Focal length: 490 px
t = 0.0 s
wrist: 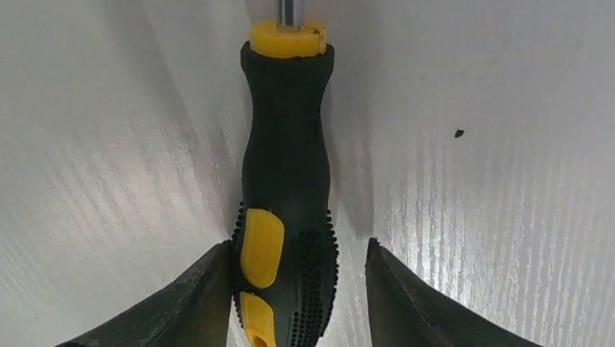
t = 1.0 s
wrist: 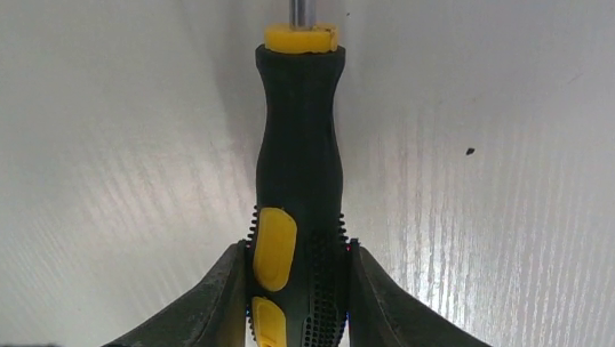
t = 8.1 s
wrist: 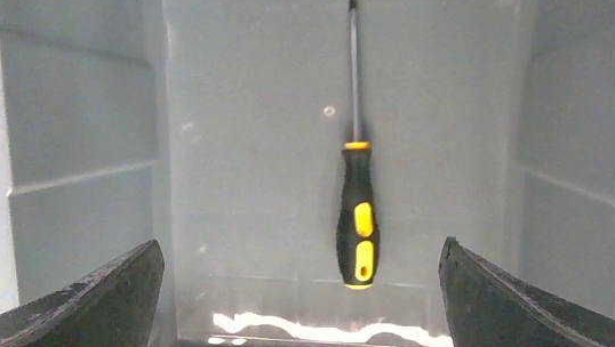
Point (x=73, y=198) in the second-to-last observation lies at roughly 16.4 cm from the camera.
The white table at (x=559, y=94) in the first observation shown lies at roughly 12.5 cm from the camera.
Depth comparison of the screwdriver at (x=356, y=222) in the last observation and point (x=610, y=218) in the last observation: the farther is the screwdriver at (x=356, y=222) in the last observation.
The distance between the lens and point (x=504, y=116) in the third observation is 34.0 cm.
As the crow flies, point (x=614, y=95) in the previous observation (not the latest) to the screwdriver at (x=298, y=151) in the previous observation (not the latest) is 9.1 cm.
